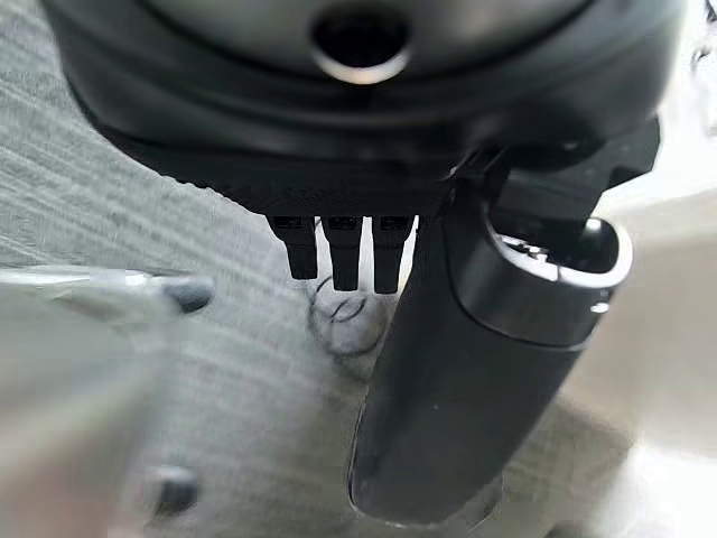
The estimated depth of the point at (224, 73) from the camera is 0.046 meters.
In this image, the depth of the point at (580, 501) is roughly 0.945 meters.
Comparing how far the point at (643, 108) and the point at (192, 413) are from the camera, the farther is the point at (192, 413).
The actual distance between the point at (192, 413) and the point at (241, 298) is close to 0.193 meters.
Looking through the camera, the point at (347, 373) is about 0.650 meters away.
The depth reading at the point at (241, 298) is 0.563 meters.
